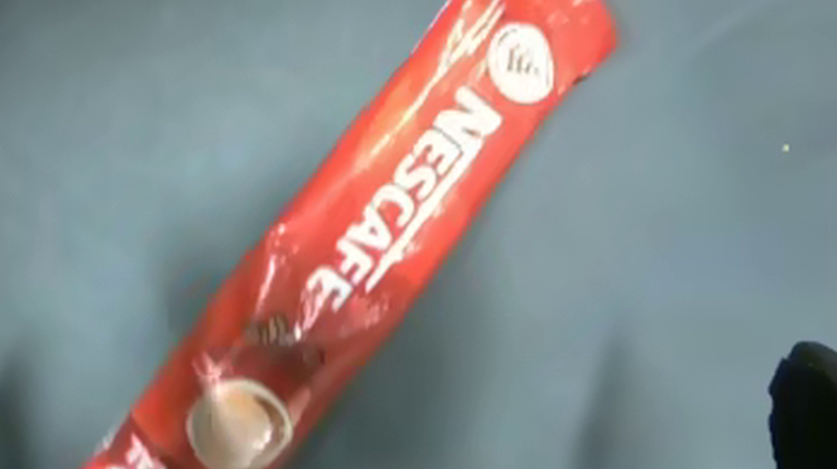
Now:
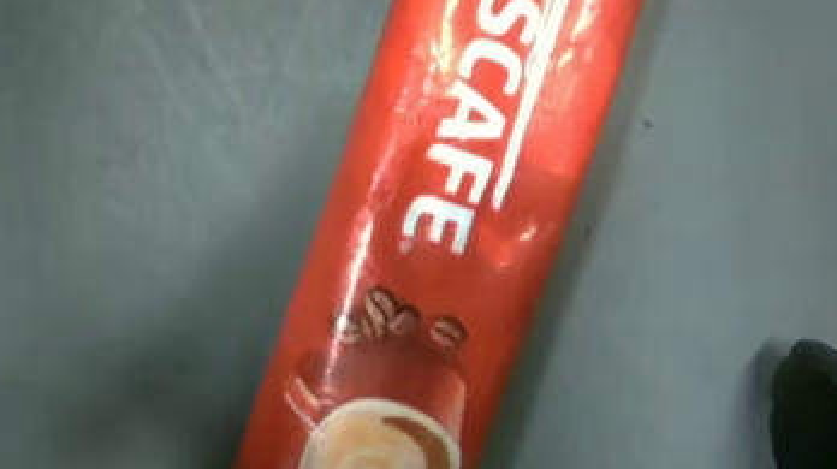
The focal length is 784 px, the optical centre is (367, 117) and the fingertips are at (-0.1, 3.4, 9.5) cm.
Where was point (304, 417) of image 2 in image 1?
[205, 379]
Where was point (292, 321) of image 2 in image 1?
[209, 320]
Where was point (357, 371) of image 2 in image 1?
[249, 361]
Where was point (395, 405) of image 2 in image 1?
[265, 391]
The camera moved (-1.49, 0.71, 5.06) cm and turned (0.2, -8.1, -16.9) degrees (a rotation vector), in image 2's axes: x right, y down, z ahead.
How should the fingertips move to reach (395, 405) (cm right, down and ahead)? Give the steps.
In image 1: (265, 391)
Lens distortion: small
Corrected for the turn = (265, 391) rotated by (-0.2, 8.1, 16.9) degrees = (300, 365)
Shift in x = 300 - 395 = -95 px
Pixels from centre = 300 - 367 = -67 px
Depth = (focal length * move right - pixels from centre * move ahead) / shift = (784 * (-1.49) - (-67) * 5.06) / (-95) = (-1168.16 - (-339.02)) / (-95) = -829.14 / (-95) = 8.7 cm
Right of the camera = (x - centre x) * depth / focal length = (395 - 367) * 8.7 / 784 = 0.3 cm
Down from the camera = (y - centre y) * depth / focal length = (405 - 117) * 8.7 / 784 = 3.2 cm
Offset = (right, down, depth) - fingertips = (0.3, 3.2, 8.7) - (-0.1, 3.4, 9.5) = (0.4, -0.2, -0.8) cm
Between the fingers? yes
